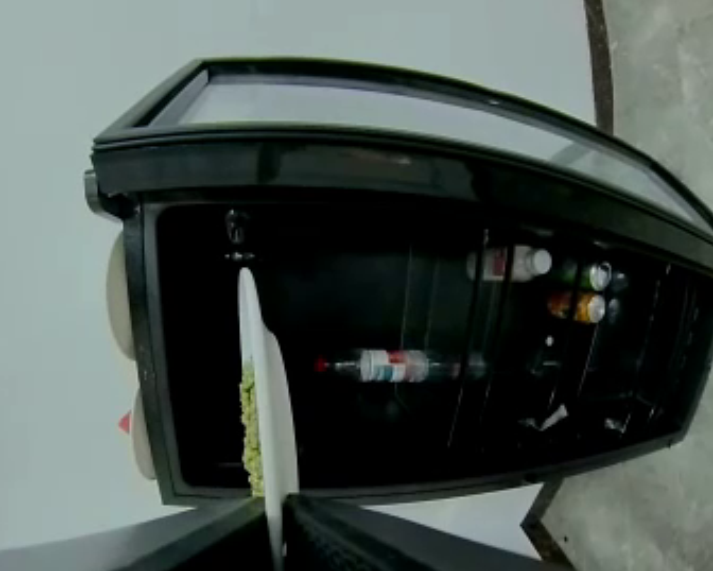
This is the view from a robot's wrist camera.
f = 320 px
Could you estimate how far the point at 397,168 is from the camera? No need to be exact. Estimated at 25cm.
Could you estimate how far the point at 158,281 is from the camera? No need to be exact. Estimated at 26cm.
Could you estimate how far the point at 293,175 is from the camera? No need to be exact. Estimated at 24cm.
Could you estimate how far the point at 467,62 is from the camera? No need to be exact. Estimated at 63cm.
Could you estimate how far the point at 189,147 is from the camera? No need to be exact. Estimated at 21cm.
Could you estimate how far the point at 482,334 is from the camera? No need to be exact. Estimated at 68cm.
